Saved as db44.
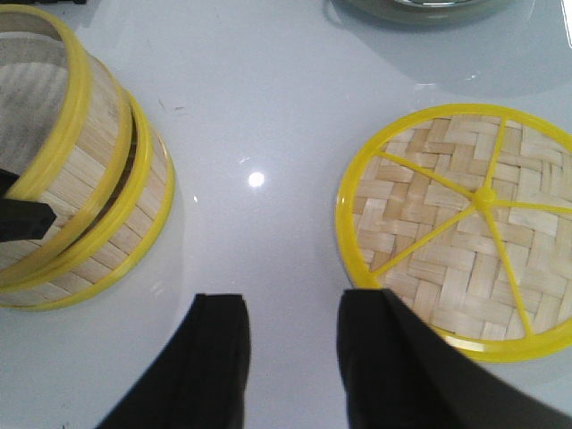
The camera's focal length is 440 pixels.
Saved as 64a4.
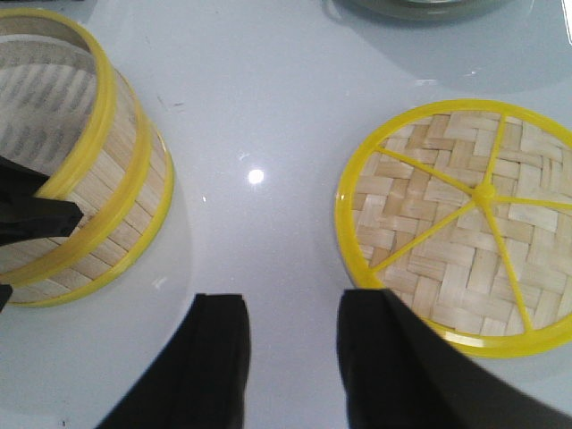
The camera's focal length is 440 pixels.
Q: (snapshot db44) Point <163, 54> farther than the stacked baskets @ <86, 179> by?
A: 20.5 centimeters more distance.
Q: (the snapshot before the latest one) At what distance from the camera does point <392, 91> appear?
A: About 44.3 centimeters from the camera.
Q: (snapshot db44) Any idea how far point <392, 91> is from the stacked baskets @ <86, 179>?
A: It's about 29.8 centimeters.
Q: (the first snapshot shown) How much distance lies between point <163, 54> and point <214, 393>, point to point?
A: Around 50.0 centimeters.
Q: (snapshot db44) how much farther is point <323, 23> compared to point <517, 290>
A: 18.2 centimeters behind.
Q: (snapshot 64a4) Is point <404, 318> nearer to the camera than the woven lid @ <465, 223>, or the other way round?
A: That's point <404, 318>.
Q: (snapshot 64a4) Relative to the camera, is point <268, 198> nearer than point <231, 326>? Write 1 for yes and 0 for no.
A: 0
